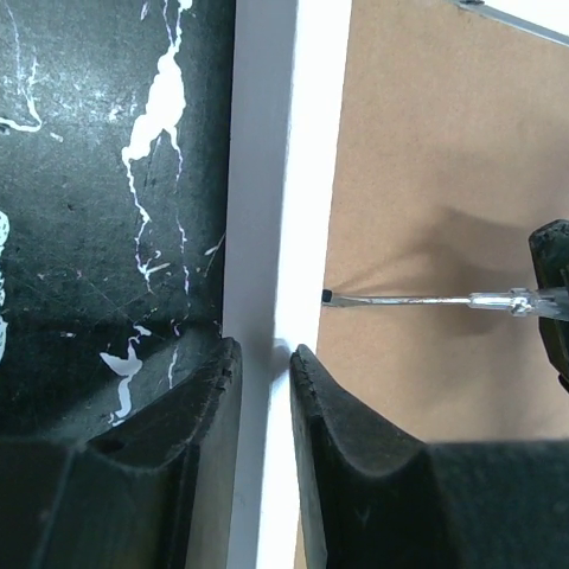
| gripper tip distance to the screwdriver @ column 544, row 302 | 0.104 meters |
